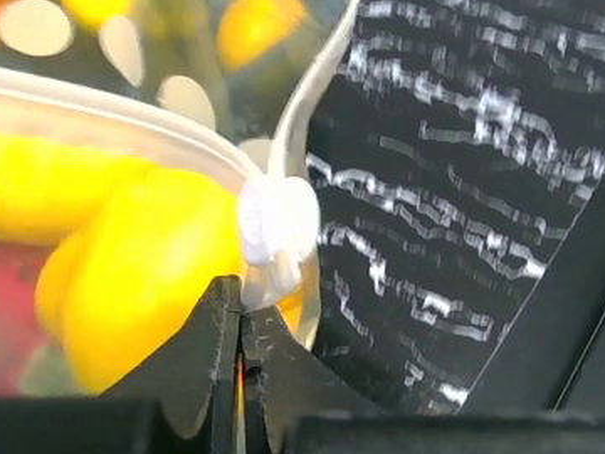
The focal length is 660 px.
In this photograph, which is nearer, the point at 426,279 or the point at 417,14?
the point at 426,279

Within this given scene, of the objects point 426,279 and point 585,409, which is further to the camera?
point 426,279

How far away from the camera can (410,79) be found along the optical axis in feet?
1.743

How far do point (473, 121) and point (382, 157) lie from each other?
0.276 ft

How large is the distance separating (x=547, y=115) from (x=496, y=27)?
123mm

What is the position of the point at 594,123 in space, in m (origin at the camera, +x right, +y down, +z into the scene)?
(0.219, -0.078, 0.510)

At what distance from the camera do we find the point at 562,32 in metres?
0.593

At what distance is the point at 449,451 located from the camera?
0.112 feet

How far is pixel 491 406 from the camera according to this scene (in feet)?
1.144

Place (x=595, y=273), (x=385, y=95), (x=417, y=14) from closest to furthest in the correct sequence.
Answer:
(x=595, y=273), (x=385, y=95), (x=417, y=14)

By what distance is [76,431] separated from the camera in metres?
0.034

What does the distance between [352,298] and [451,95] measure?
0.716 feet

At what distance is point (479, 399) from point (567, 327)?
76 millimetres

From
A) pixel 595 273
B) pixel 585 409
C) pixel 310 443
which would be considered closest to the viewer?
pixel 310 443

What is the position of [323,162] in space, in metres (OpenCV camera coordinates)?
(0.014, -0.045, 0.460)

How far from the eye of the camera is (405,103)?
51.1cm

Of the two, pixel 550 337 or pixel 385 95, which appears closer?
pixel 550 337

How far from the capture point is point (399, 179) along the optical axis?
0.454 metres

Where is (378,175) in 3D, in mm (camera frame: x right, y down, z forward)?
(52, -35, 455)

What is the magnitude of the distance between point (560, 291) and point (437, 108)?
0.175 metres

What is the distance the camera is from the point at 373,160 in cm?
46.5

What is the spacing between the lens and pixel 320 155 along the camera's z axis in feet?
1.523

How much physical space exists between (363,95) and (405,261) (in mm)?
166
